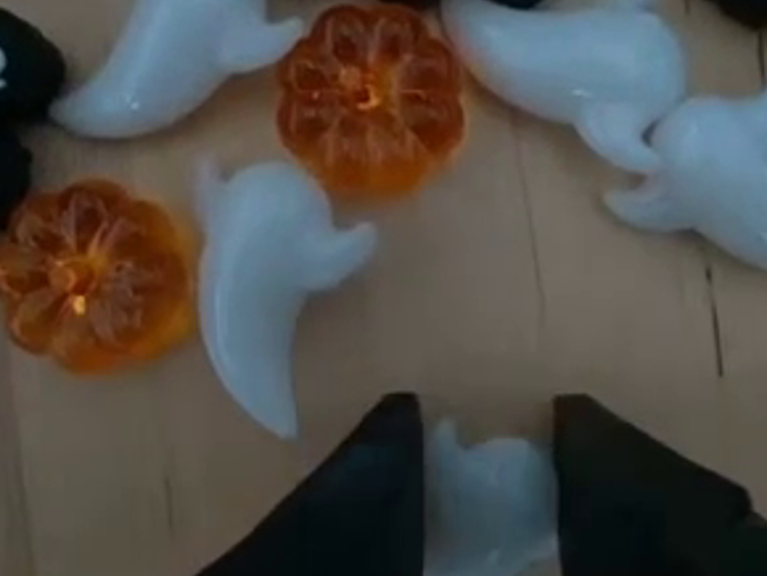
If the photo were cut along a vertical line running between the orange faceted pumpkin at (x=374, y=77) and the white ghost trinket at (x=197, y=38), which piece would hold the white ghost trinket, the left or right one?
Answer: Left.
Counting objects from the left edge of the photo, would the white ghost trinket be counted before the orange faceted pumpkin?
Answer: Yes.
